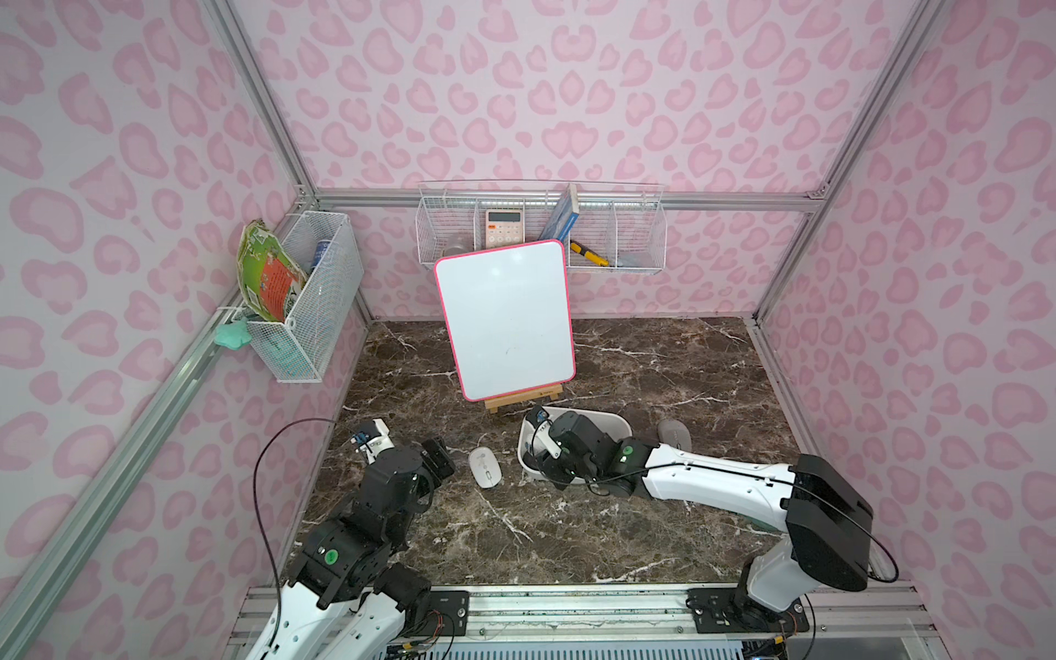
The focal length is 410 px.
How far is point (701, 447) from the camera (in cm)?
95.8
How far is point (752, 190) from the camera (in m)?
0.975
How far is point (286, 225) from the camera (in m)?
0.868
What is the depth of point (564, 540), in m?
0.832
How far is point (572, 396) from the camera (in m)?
1.056
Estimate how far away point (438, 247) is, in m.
1.017
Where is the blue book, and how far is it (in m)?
(562, 218), 0.892 m
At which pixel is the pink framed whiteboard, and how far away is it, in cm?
(502, 341), 95.6 cm
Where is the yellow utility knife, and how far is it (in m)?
(591, 256), 0.995 m
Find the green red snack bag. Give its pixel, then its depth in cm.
(269, 277), 75.6 cm
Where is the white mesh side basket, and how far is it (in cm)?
(301, 348), 74.7 cm
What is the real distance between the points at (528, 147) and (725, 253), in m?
0.594
